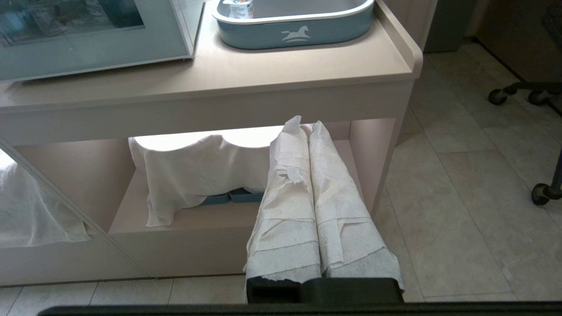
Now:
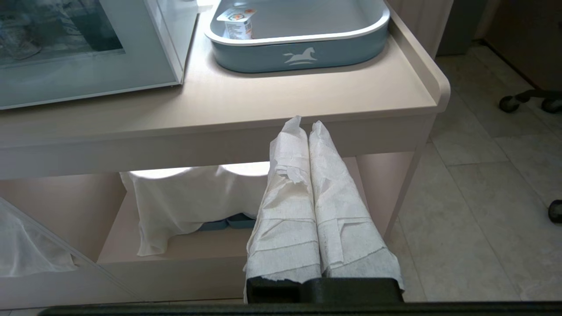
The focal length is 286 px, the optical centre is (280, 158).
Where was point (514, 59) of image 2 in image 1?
[504, 55]
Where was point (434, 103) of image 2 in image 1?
[410, 70]
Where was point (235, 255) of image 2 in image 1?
[237, 226]
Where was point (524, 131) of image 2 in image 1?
[512, 122]
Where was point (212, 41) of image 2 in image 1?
[218, 21]
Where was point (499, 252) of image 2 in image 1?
[485, 231]
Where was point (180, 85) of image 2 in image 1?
[191, 59]
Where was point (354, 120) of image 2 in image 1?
[342, 86]
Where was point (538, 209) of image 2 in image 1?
[523, 193]
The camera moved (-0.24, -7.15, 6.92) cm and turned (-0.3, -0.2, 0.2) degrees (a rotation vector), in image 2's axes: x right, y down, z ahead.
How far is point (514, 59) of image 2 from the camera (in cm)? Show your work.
Match in image 1: (504, 55)
Lens distortion: small
Corrected for the turn = (504, 55) rotated by (0.3, 0.2, -0.2) degrees = (506, 52)
Parallax in x = 506 - 514 = -8 px, too small to triangulate
Estimated depth: about 186.8 cm
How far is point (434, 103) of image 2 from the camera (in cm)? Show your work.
Match in image 1: (410, 70)
Lens distortion: small
Corrected for the turn = (410, 70) rotated by (0.3, 0.2, -0.2) degrees = (411, 68)
Parallax in y = 68 - 103 = -35 px
Pixels from centre = 68 - 158 = -90 px
Depth = (focal length * move down - pixels from centre * move ahead) / parallax = (286 * (-7.15) - (-90) * 6.92) / (-35) = (-2044.9 - (-622.8)) / (-35) = -1422.1 / (-35) = 40.6 cm
